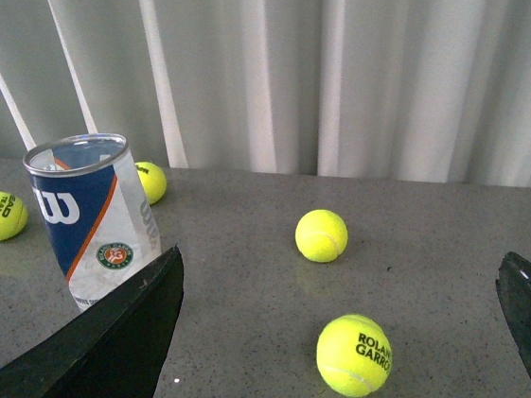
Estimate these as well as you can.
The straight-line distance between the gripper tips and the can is 264 millimetres.
